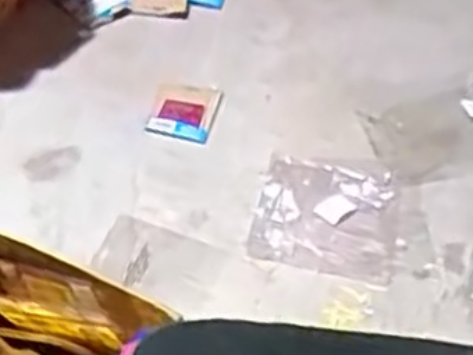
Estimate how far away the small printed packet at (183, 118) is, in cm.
166.7
